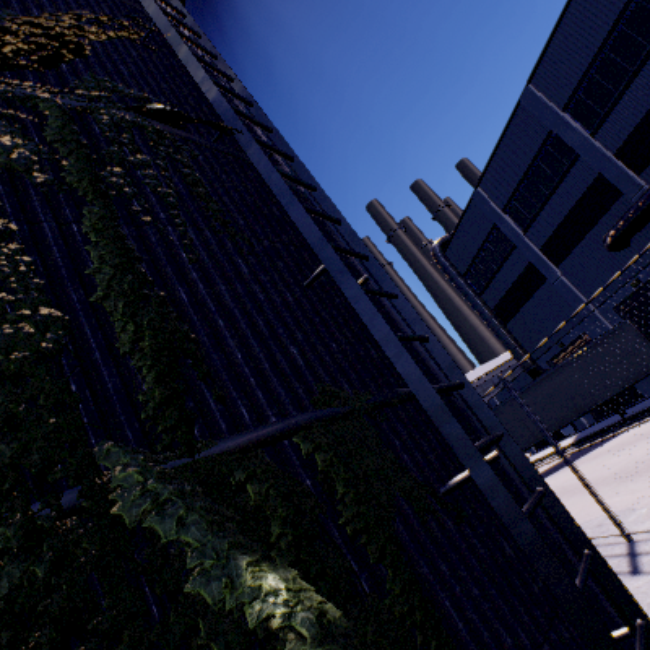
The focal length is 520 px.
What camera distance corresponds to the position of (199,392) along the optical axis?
3.02 m

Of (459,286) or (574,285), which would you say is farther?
(459,286)

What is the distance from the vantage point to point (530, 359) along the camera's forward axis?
36.6 metres

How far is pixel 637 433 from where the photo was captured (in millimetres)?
21348

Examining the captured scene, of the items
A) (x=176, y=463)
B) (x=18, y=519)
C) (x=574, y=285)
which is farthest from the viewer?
(x=574, y=285)

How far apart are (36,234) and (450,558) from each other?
3300 millimetres

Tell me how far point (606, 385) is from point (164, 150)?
26524 millimetres

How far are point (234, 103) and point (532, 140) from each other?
24.8 meters

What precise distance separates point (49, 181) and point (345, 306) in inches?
109

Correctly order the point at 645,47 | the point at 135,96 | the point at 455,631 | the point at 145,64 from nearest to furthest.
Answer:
the point at 455,631, the point at 135,96, the point at 145,64, the point at 645,47

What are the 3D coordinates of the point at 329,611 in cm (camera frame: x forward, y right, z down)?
(178, 0, 91)

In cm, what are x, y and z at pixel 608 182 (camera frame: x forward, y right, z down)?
(2549, 1334, -691)

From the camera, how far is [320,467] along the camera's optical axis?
3137 mm

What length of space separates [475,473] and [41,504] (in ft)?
9.23

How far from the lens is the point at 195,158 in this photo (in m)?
4.53

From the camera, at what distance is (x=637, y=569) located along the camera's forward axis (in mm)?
7846

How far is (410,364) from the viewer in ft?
13.4

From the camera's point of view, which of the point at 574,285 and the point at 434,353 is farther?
the point at 574,285

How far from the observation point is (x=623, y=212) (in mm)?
25659

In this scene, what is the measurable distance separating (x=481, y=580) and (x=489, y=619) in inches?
9.6

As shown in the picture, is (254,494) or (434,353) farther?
(434,353)

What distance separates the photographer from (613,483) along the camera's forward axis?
49.6 feet

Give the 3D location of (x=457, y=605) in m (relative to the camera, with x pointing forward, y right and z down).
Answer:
(3.32, 0.75, 1.62)
